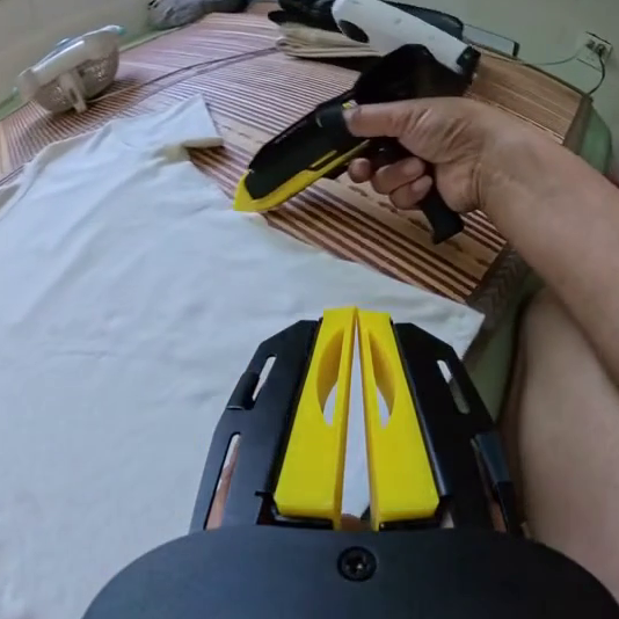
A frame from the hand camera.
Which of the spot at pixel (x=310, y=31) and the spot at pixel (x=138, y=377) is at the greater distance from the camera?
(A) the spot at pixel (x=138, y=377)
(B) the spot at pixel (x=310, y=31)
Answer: (B)
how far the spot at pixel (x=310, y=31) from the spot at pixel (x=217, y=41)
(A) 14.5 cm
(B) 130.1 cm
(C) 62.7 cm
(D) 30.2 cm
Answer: (C)
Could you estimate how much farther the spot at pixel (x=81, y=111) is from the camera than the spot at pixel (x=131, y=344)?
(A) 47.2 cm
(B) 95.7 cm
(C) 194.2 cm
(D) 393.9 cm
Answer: (A)
